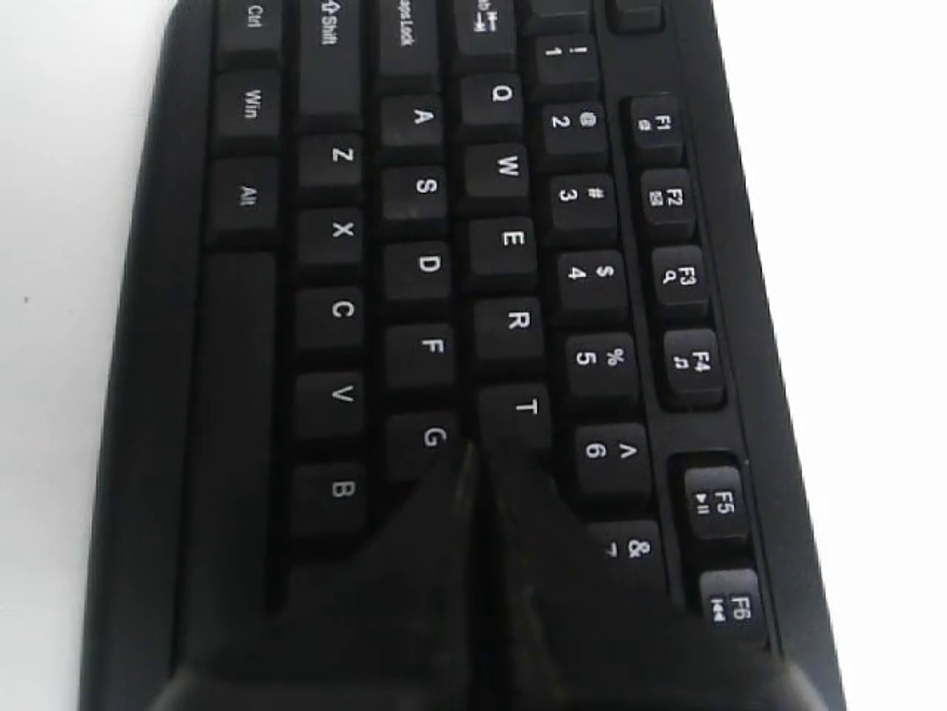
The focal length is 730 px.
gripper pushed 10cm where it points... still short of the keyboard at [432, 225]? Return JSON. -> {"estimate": false}
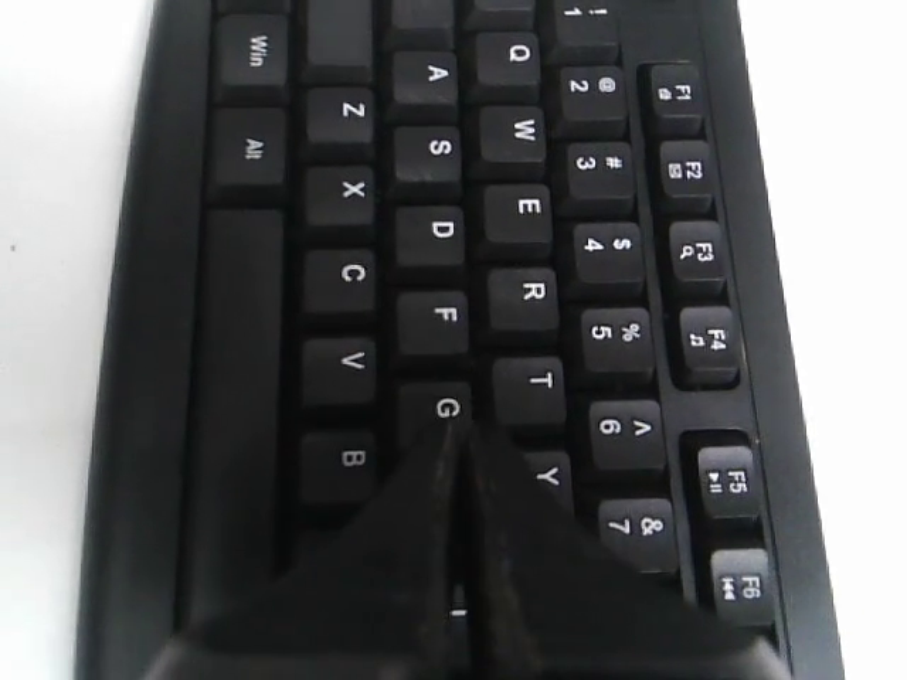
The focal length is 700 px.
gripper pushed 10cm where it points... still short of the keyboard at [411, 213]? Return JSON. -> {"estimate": false}
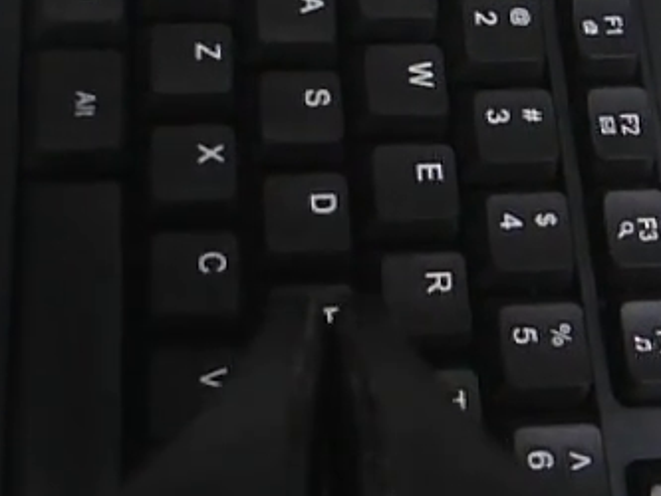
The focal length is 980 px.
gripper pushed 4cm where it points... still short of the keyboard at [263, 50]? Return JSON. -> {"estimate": true}
